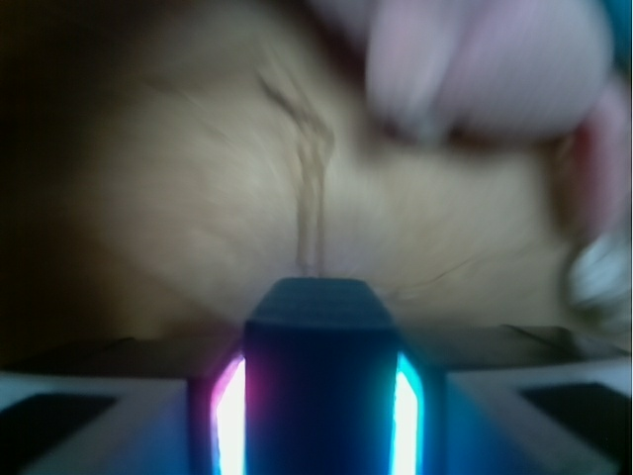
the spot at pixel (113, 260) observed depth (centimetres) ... 9
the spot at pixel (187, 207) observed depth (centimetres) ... 9
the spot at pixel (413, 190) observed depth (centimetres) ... 9
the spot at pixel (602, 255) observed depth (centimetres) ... 8
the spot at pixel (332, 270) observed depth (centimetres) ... 9
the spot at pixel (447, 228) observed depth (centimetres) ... 9
